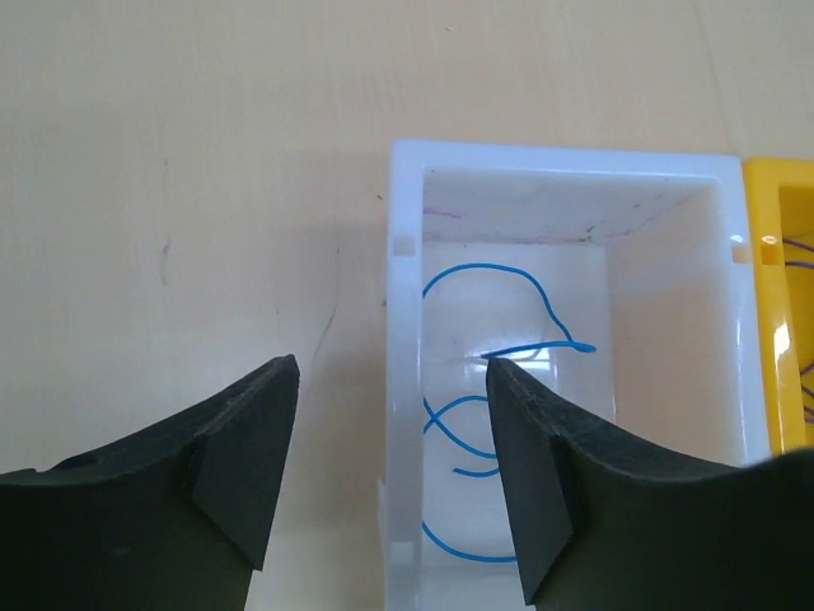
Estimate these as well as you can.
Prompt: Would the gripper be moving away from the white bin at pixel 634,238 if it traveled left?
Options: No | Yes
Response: Yes

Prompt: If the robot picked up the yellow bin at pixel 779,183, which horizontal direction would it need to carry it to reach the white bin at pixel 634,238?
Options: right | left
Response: left

